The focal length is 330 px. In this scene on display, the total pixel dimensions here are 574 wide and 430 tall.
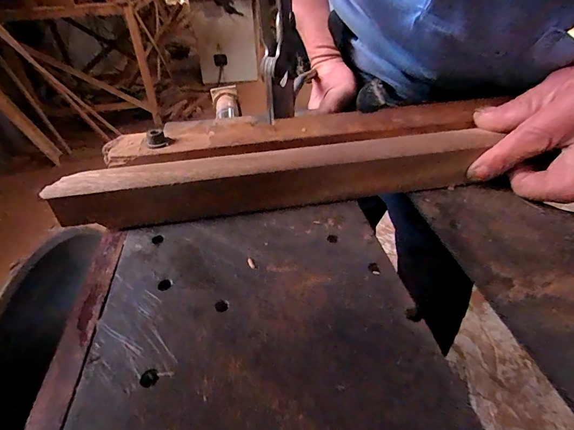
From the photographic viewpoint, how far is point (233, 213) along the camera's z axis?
9.16 inches

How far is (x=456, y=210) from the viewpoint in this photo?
22.9cm

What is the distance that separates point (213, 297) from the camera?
17.9 centimetres

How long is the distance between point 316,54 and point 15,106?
2.400 m

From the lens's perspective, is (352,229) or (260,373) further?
(352,229)

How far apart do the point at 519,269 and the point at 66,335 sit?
24.2cm

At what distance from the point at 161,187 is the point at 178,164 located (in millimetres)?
20

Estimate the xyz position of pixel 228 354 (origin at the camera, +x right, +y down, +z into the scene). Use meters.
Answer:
(-0.027, 0.064, 0.151)

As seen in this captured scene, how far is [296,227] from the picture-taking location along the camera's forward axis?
0.219 meters

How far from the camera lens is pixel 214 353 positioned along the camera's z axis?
15.2cm

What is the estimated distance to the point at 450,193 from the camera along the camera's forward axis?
0.801 feet

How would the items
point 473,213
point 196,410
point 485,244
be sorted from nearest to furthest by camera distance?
point 196,410 → point 485,244 → point 473,213

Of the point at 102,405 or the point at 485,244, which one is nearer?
the point at 102,405

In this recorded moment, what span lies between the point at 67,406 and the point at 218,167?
0.144 metres

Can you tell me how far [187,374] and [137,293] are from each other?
0.061 metres

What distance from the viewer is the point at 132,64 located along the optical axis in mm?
2420

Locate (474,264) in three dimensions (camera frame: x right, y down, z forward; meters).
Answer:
(0.109, 0.029, 0.193)

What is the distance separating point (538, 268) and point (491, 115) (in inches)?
4.50

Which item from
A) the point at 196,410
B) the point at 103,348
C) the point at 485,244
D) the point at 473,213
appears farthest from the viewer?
the point at 473,213

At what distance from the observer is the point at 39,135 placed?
2.100m

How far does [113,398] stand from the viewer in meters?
0.139

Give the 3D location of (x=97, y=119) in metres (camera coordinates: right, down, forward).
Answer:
(-1.279, -0.648, 2.240)

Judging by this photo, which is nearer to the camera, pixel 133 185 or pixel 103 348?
pixel 103 348
